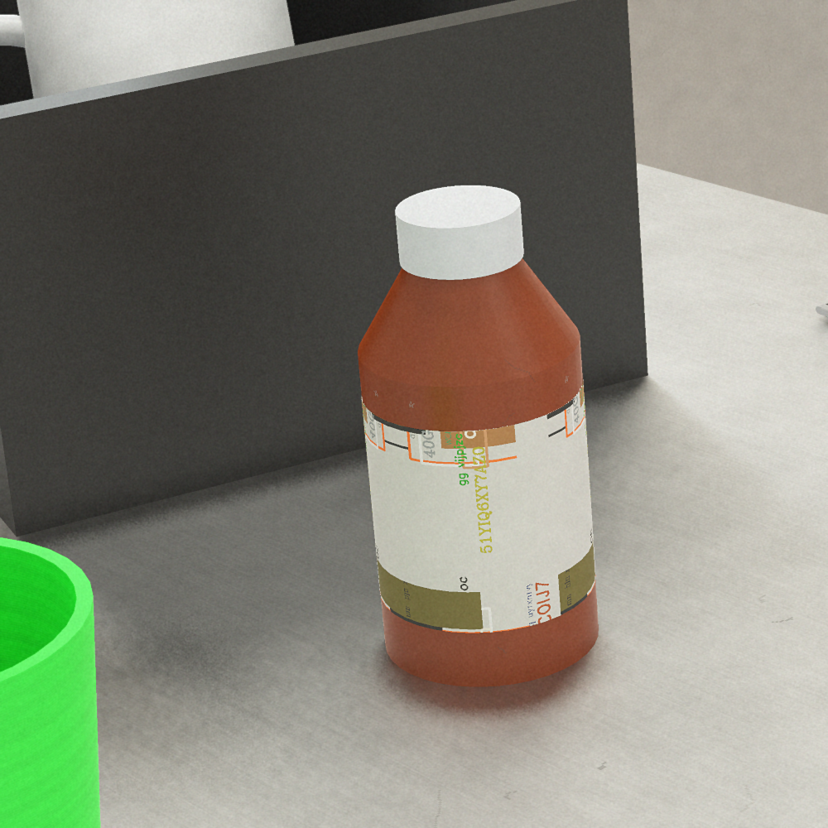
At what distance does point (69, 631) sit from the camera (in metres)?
0.554

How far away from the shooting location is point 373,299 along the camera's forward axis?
2.905ft

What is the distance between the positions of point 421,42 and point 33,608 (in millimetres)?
318

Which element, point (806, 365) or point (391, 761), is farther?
point (806, 365)

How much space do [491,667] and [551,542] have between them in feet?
0.115

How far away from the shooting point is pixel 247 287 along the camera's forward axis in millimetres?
868

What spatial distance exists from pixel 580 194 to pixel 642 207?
17.2cm

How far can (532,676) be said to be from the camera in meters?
0.762

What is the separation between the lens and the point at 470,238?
728mm

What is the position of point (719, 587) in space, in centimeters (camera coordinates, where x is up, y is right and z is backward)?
(-4.5, 7.9, -80.0)

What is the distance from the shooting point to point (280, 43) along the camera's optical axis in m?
0.980

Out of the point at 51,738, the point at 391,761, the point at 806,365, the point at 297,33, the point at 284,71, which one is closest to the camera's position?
the point at 51,738

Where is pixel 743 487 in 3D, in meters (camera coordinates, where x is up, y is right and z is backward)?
(-0.020, 0.091, -0.855)

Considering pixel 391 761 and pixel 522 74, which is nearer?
pixel 391 761

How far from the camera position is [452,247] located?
72.8cm

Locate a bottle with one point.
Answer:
(477, 452)

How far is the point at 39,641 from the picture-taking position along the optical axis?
0.591 metres

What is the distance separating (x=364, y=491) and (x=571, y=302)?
0.091 m
